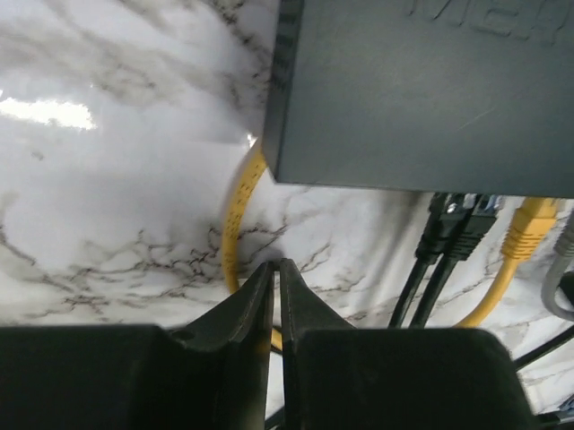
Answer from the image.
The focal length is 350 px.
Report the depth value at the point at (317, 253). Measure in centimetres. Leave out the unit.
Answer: 15.6
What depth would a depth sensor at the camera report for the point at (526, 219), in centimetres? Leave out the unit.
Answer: 14.0
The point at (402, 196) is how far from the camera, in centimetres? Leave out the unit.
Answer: 15.1
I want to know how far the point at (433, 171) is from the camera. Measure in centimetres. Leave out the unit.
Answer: 10.2
